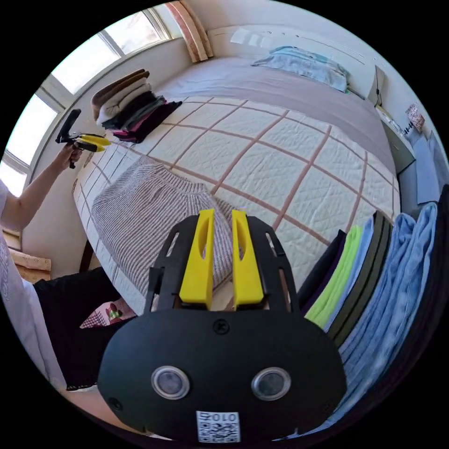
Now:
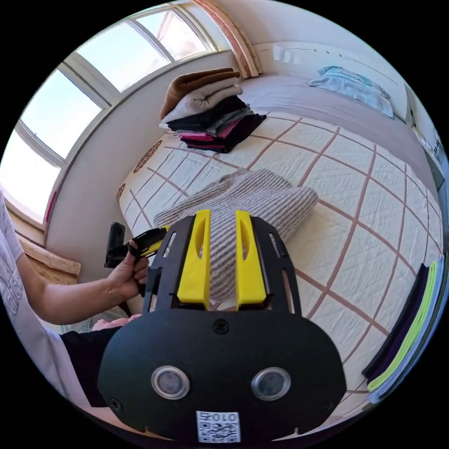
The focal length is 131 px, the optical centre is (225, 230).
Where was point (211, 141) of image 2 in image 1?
[127, 135]
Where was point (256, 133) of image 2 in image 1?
[166, 120]
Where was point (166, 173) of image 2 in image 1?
[102, 165]
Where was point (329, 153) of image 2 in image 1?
[218, 126]
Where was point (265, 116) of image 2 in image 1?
[181, 102]
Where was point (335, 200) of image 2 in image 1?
[203, 168]
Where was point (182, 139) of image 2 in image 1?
[113, 134]
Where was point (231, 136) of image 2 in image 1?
[142, 128]
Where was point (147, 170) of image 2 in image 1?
[92, 163]
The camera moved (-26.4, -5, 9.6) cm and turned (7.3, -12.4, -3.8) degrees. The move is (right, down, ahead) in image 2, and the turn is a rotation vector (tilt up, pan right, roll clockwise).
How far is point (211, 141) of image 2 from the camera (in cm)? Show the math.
Match in image 1: (127, 135)
Lens distortion: too large to triangulate
Estimated depth ≈ 45.7 cm
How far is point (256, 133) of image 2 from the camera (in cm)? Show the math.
Match in image 1: (166, 120)
Lens distortion: too large to triangulate
Estimated depth ≈ 45.5 cm
